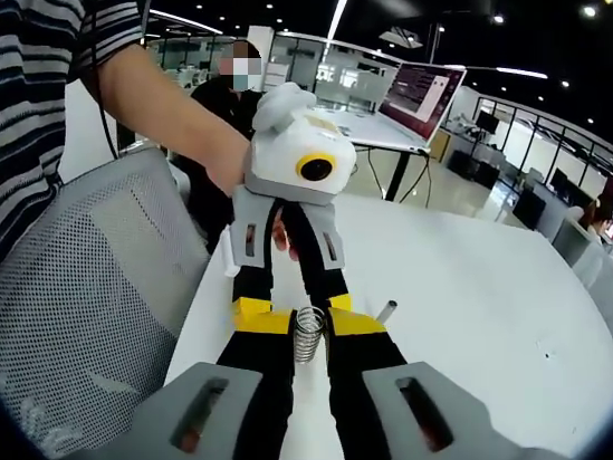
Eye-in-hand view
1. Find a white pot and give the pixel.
I can't spot any white pot.
2. How far does the camera sit from the surface at (x=118, y=220)? A rough figure will do. Reply in plain English.
The camera is 18 centimeters from the surface at (x=118, y=220).
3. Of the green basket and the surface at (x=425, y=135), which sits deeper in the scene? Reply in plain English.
This photo doesn't show any green basket.
4. Camera-wise, the surface at (x=436, y=190) or the coiled metal spring, which is closer? Reply in plain English.
The coiled metal spring, by the look of it.
